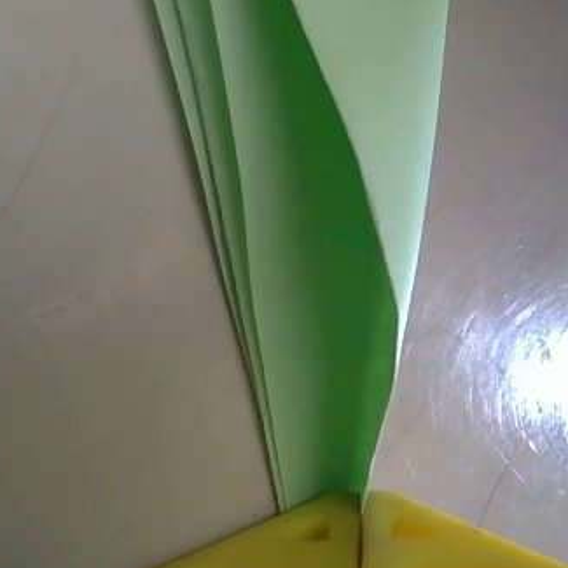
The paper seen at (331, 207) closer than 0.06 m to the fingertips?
Yes.
